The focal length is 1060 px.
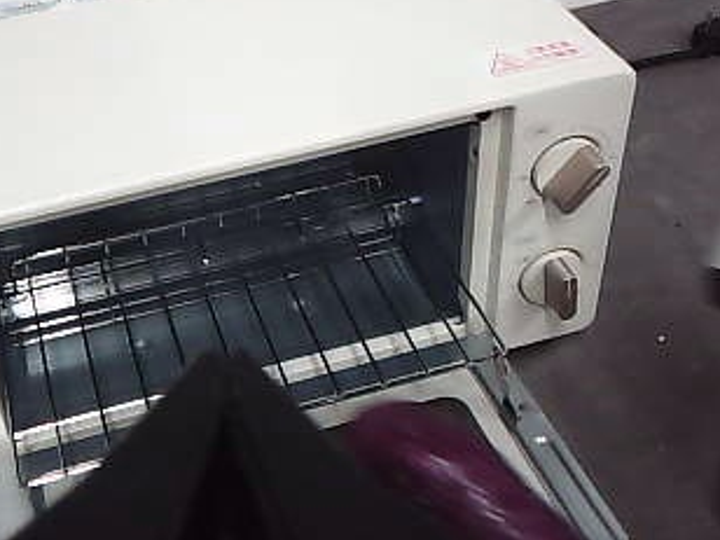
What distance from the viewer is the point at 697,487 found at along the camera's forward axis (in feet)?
1.956

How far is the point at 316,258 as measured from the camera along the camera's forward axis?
0.674 metres

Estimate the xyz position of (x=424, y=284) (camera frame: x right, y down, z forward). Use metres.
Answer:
(0.038, 0.008, 0.654)

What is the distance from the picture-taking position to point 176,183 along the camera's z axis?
45.8 cm

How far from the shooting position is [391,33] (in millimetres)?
543

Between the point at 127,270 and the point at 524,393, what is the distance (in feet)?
0.822

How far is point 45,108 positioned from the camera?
1.628 ft

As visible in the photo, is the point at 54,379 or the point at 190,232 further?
the point at 190,232

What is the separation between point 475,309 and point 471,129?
0.368 ft

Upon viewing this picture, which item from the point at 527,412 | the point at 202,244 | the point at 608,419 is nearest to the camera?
the point at 527,412

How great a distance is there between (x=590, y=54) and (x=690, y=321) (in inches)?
8.94

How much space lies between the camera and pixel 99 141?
0.476 meters

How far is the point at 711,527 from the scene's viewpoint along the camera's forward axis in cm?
58.0

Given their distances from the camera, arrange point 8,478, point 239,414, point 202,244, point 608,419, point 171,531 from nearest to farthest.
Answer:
point 171,531 → point 239,414 → point 8,478 → point 608,419 → point 202,244

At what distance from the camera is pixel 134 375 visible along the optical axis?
0.597m

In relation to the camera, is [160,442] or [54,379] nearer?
[160,442]

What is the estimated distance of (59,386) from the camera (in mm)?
587

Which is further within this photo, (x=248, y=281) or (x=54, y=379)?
(x=248, y=281)

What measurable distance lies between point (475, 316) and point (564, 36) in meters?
0.161

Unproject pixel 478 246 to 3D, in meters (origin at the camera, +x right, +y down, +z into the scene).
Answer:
(0.061, -0.013, 0.566)

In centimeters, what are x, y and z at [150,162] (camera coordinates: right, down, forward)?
(-9.3, -4.7, 46.3)

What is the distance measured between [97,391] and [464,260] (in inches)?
8.42

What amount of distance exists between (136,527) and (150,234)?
60.7cm
